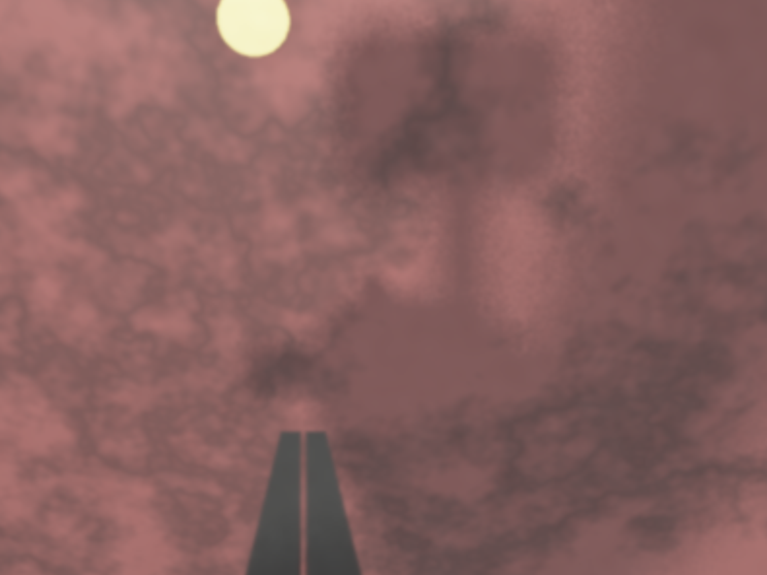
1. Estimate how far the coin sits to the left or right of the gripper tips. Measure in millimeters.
13 mm left
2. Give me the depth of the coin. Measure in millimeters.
185 mm
